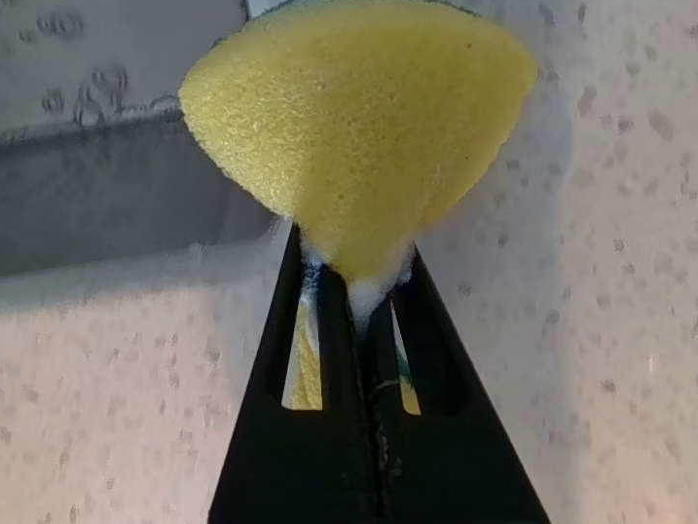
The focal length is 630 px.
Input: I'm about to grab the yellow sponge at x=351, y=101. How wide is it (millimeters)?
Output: It measures about 43 millimeters.
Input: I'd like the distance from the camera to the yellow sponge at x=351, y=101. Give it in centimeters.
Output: Close to 9.7 centimeters.
